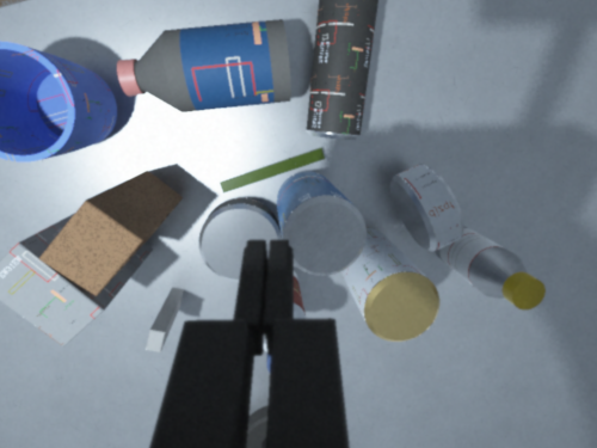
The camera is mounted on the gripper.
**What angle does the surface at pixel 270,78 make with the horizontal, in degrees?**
Around 27°.

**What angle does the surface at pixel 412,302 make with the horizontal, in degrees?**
Around 0°.

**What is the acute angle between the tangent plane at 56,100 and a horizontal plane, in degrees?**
Around 0°.

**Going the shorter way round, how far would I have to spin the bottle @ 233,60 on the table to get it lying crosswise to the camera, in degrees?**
Around 6°.

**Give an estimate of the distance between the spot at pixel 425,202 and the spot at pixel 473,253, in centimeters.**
Around 8.4 cm.

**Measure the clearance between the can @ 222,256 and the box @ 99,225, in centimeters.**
Around 3.2 cm.

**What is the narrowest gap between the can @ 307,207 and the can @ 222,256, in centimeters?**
Around 0.5 cm.

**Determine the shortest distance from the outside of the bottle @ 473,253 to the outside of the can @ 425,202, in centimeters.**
Around 1.6 cm.

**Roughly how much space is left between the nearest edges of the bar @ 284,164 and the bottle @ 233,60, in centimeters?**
Around 5.9 cm.

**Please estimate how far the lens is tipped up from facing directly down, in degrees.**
Around 19°.

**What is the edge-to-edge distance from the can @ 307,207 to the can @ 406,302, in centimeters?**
Around 2.8 cm.

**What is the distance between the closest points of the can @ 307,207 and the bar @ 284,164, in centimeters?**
Around 0.5 cm.

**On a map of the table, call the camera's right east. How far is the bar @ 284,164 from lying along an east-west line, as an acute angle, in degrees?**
Around 18°.

